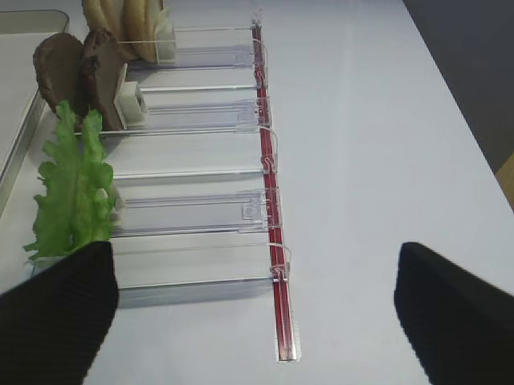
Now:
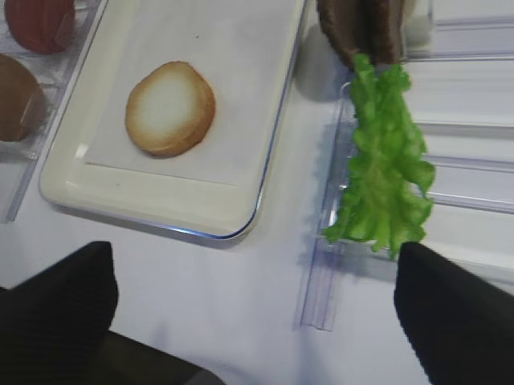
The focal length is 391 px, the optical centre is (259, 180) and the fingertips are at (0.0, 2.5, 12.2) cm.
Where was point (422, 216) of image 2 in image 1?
[107, 211]
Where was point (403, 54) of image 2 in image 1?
[123, 127]
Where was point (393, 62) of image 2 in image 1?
[110, 127]
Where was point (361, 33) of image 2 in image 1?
[80, 104]
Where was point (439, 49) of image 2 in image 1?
[153, 125]
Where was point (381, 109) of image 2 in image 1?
[80, 139]
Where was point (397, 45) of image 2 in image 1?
[111, 114]
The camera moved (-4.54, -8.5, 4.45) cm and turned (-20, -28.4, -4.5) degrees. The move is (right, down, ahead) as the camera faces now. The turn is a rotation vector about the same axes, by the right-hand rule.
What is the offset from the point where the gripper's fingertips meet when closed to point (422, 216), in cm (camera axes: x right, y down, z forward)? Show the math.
In image 1: (107, 211)
Lens distortion: small
Without the rotation = (107, 211) rotated by (20, 28.4, 4.5) degrees = (312, 67)
Disparity in y = 67 - 216 = -149 px
Pixels from centre = 67 - 180 = -113 px
Depth = (focal length * move down - pixels from centre * move ahead) / disparity = (391 * (-8.5) - (-113) * 4.45) / (-149) = (-3323.5 - (-502.85)) / (-149) = -2820.65 / (-149) = 18.9 cm
Right of the camera = (x - centre x) * depth / focal length = (422 - 259) * 18.9 / 391 = 7.9 cm
Down from the camera = (y - centre y) * depth / focal length = (216 - 180) * 18.9 / 391 = 1.7 cm
Offset = (right, down, depth) - fingertips = (7.9, 1.7, 18.9) - (0.0, 2.5, 12.2) = (7.9, -0.8, 6.7) cm
Would closing now pinch that exact spot? no
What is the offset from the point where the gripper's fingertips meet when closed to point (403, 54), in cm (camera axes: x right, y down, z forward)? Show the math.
In image 1: (123, 127)
Lens distortion: small
Without the rotation = (123, 127) rotated by (20, 28.4, 4.5) degrees = (331, -26)
Disparity in y = -26 - 54 = -80 px
Pixels from centre = -26 - 180 = -206 px
Depth = (focal length * move down - pixels from centre * move ahead) / disparity = (391 * (-8.5) - (-206) * 4.45) / (-80) = (-3323.5 - (-916.7)) / (-80) = -2406.8 / (-80) = 30.1 cm
Right of the camera = (x - centre x) * depth / focal length = (403 - 259) * 30.1 / 391 = 11.1 cm
Down from the camera = (y - centre y) * depth / focal length = (54 - 180) * 30.1 / 391 = -9.7 cm
Offset = (right, down, depth) - fingertips = (11.1, -9.7, 30.1) - (0.0, 2.5, 12.2) = (11.1, -12.2, 17.9) cm
Would closing now pinch that exact spot? no
